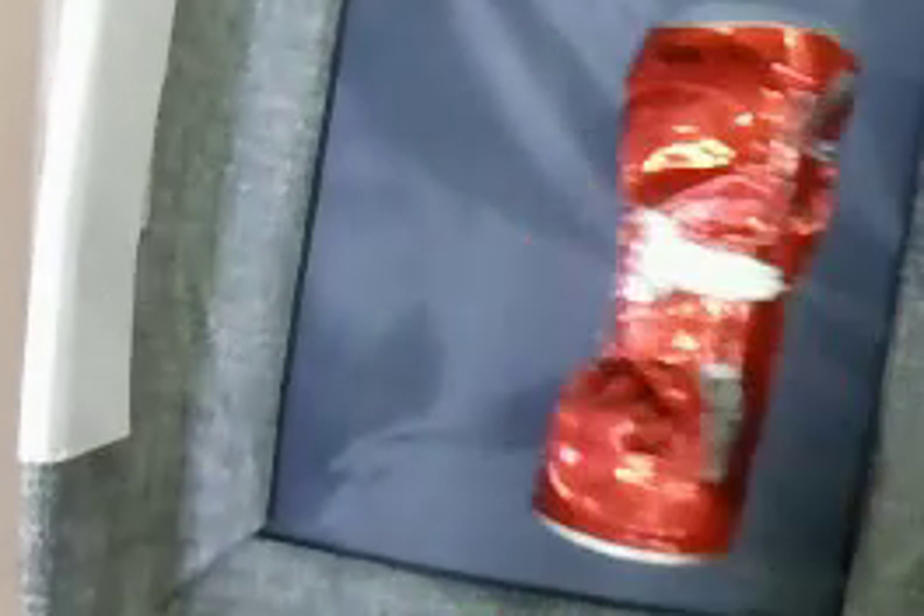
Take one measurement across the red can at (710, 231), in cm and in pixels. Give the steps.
True span ≈ 13.3 cm
Opposite edges: (637, 556), (759, 17)
Span in pixels = √((759 − 637)² + (556 − 17)²) = 553 px
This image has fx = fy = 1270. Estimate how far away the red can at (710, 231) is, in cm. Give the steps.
Distance = focal length × true span / span in pixels = 1270 × 13.3 / 553 = 30.5 cm
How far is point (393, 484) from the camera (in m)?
0.335
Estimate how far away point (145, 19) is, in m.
0.250
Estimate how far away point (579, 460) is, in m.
0.303
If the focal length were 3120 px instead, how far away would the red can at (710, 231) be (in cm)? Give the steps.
Distance = focal length × true span / span in pixels = 3120 × 13.3 / 553 = 75.0 cm
